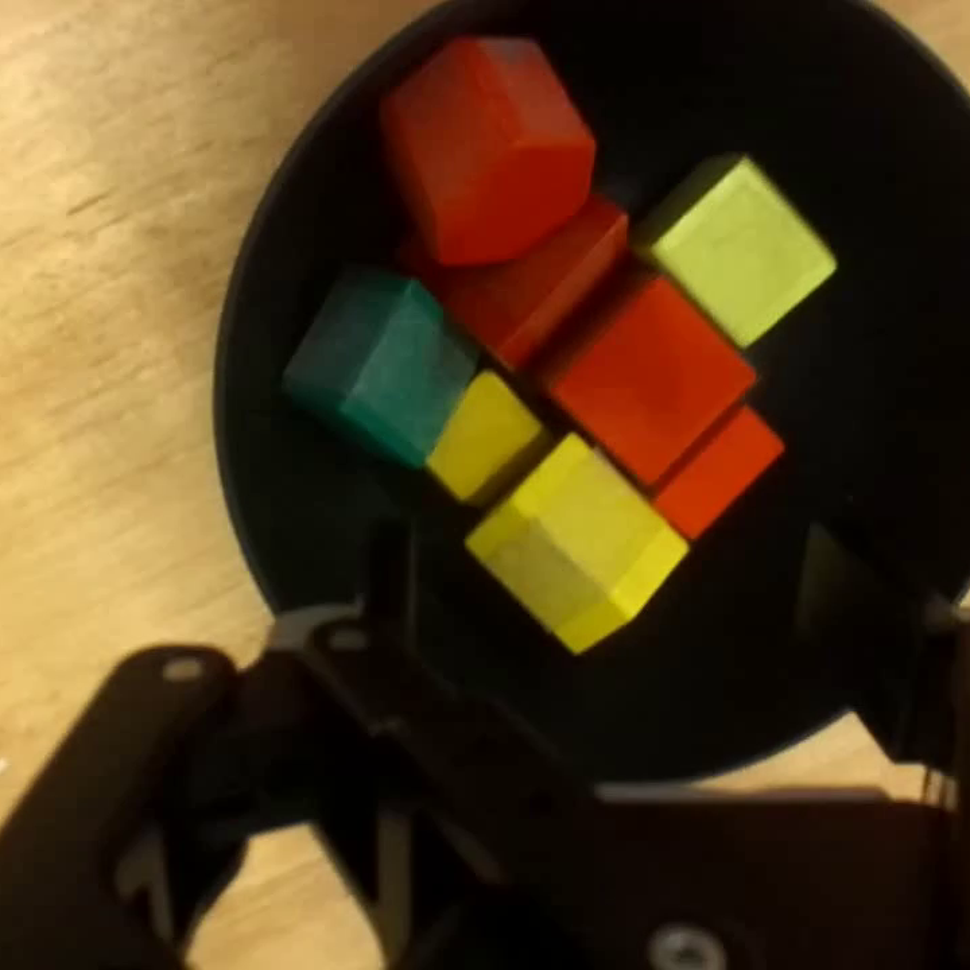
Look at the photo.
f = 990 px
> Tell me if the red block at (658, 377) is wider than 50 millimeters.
no
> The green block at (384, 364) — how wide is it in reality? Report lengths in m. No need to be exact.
My estimate is 0.04 meters.
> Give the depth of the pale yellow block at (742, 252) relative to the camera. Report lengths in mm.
About 216 millimeters.
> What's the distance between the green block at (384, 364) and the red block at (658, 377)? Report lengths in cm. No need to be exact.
They're about 6 centimeters apart.
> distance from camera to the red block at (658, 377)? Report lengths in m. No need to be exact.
0.22 meters.
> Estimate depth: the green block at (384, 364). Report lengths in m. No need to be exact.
I'd estimate 0.22 meters.
